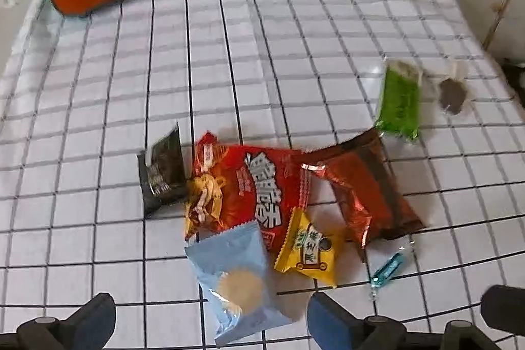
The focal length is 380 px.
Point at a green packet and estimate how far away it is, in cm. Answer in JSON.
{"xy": [398, 114], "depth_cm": 34.3}
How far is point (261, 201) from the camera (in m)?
0.309
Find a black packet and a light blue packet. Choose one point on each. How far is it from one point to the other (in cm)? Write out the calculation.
Black packet: pixel (163, 185), depth ≈ 31.6 cm
Light blue packet: pixel (231, 263), depth ≈ 28.9 cm
Gap in the image plane ≈ 8.2 cm
Depth gap = 31.6 - 28.9 = 2.7 cm
Distance = √(gap in the image plane² + depth gap²) = √(8.2² + 2.7²) = 8.6 cm
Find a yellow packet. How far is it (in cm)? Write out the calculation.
Pixel: (307, 251)
Edge pixels: (285, 238), (337, 253)
Apparent size = √((337 - 285)² + (253 - 238)²) = 54 px
Physical size ≈ 4.3 cm
Distance = focal length · physical size / apparent size = 380 · 4.3 / 54 = 30.3 cm
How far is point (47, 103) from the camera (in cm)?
41.7
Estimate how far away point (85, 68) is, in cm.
43.7
